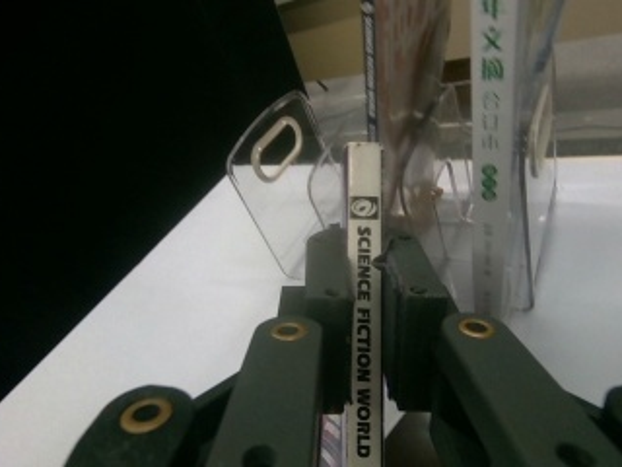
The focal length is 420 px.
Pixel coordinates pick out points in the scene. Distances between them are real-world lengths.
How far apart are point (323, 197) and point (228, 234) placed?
240mm

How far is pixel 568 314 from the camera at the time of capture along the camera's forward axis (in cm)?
29.9

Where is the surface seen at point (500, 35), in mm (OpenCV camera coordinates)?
(70, -73, 155)

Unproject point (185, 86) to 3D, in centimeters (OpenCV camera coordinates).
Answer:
(-44.9, -52.6, 152.2)

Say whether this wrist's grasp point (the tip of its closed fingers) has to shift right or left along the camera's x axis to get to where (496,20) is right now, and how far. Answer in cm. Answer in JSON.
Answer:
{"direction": "right", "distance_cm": 5.7}

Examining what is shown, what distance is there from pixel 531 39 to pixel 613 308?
21.5cm

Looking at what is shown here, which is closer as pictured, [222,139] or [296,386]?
[296,386]

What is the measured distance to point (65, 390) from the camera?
44.1 centimetres

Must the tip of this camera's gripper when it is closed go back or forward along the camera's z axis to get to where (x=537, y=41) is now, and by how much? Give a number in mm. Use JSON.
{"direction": "forward", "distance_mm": 73}

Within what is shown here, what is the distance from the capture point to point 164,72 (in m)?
1.45

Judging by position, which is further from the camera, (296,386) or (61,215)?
(61,215)

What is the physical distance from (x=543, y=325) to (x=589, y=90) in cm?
180.2

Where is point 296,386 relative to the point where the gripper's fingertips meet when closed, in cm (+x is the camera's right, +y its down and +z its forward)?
(-1.3, 1.4, -5.4)

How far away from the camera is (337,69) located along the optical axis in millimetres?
1841

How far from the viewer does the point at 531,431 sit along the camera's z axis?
49 millimetres

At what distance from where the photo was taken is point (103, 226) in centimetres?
134.2

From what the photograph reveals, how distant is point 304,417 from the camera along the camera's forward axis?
0.05 metres

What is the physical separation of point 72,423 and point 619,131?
1.73m

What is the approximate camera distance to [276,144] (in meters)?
0.42

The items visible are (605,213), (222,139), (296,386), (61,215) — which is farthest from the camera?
(222,139)

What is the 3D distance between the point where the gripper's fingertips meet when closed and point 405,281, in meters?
0.03

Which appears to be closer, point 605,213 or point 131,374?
point 605,213

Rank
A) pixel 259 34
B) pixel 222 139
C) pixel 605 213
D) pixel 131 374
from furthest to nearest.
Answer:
pixel 222 139 > pixel 259 34 > pixel 131 374 > pixel 605 213

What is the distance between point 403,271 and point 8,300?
53.12 inches

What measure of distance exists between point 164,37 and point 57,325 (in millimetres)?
982

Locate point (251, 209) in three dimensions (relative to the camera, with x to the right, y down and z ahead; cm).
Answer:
(-5.5, -2.2, 39.4)

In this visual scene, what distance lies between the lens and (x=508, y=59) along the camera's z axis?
159 mm
